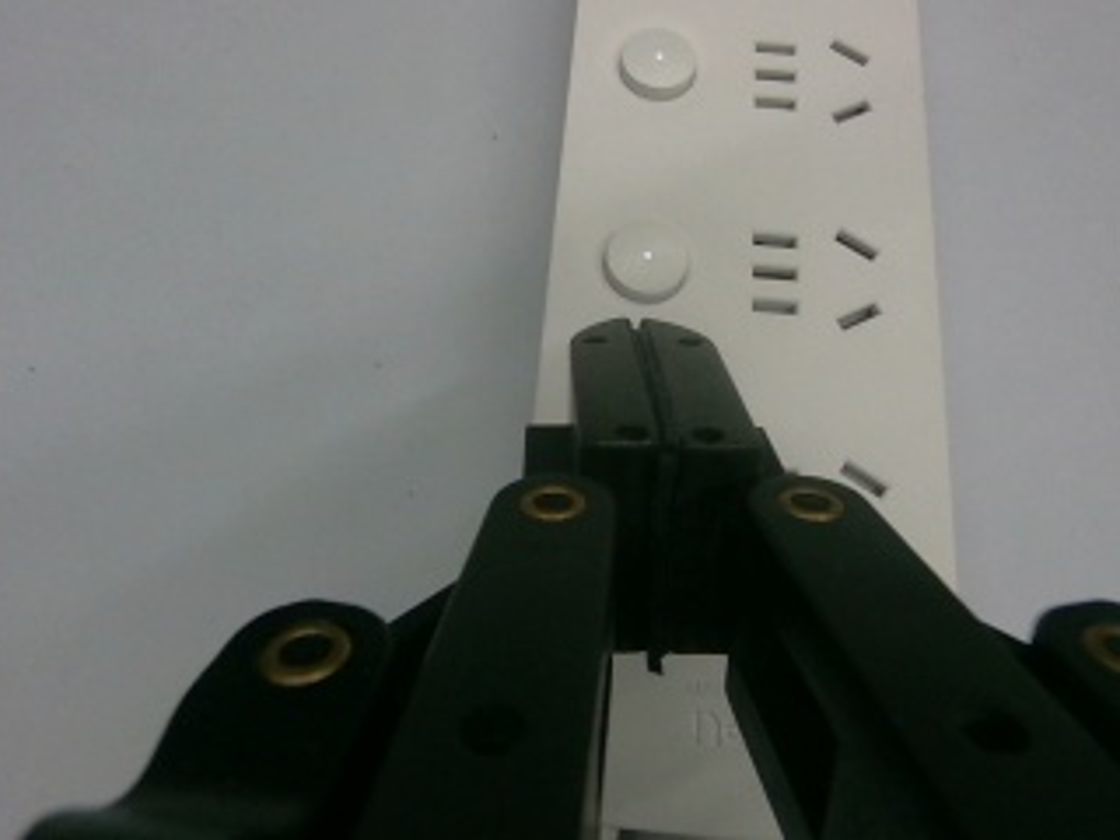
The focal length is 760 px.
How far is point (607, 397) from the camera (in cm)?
9.1
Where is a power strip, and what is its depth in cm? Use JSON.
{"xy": [743, 204], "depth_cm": 13.8}
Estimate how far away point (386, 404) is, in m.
0.155
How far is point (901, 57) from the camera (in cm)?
14.9
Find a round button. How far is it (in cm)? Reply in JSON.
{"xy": [656, 50], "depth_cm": 14.8}
